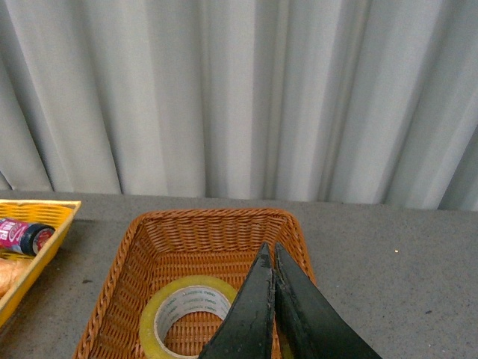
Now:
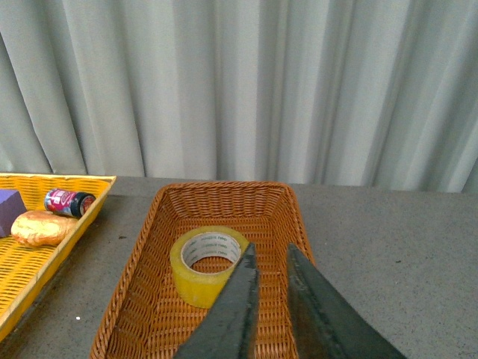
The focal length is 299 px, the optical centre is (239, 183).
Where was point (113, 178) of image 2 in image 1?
[78, 203]
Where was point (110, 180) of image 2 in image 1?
[74, 206]
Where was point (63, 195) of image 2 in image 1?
[12, 229]
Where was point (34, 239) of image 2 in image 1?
out of view
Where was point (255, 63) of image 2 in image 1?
[251, 61]
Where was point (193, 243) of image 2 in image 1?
[171, 302]
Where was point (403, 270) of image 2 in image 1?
[436, 325]
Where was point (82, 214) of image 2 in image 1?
[36, 253]
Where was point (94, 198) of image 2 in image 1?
[53, 231]
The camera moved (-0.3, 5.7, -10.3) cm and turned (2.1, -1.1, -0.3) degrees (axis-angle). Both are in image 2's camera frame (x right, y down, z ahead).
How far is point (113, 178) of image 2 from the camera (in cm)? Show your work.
Match in image 1: (78, 203)
Lens distortion: small
Without the rotation = (78, 203) rotated by (-2.1, 1.1, 0.3) degrees = (85, 213)
Parallax in y = 213 - 178 = 35 px
Pixels from centre = 213 - 183 = 30 px
Depth = (focal length * move down - pixels from centre * move ahead) / parallax = (299 * 5.7 - 30 * (-10.3)) / 35 = (1704.3 - (-309)) / 35 = 2013.3 / 35 = 57.5 cm
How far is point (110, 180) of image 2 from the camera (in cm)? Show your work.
Match in image 1: (74, 206)
Lens distortion: small
Without the rotation = (74, 206) rotated by (-2.1, 1.1, 0.3) degrees = (81, 216)
Parallax in y = 216 - 180 = 36 px
Pixels from centre = 216 - 183 = 33 px
Depth = (focal length * move down - pixels from centre * move ahead) / parallax = (299 * 5.7 - 33 * (-10.3)) / 36 = (1704.3 - (-339.9)) / 36 = 2044.2 / 36 = 56.8 cm
